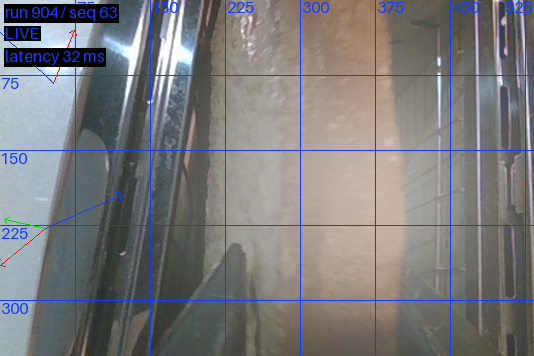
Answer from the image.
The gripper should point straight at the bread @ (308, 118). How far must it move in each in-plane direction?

Just 0.2 cm to the left and 3.1 cm up.

